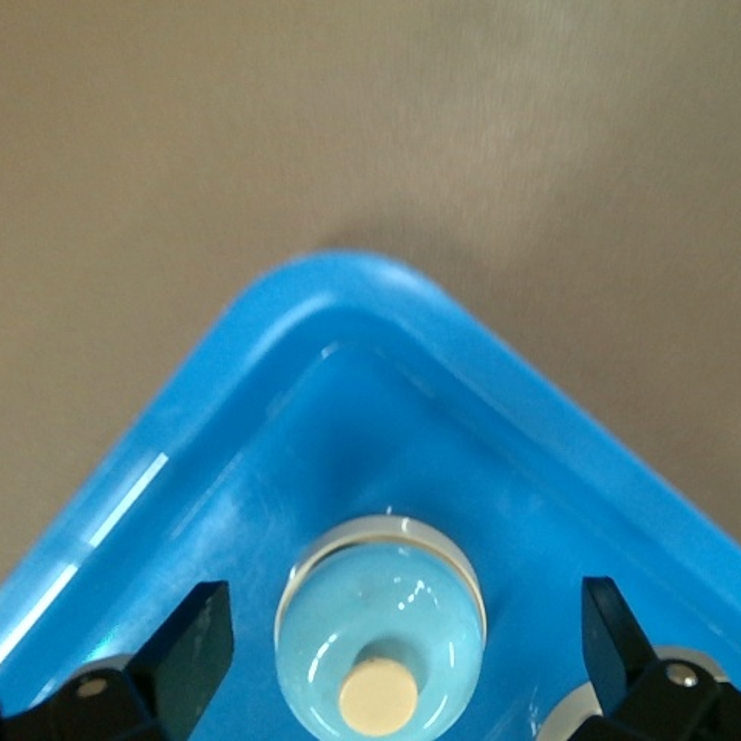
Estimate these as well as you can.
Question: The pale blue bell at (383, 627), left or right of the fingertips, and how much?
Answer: 0.5 centimetres to the left.

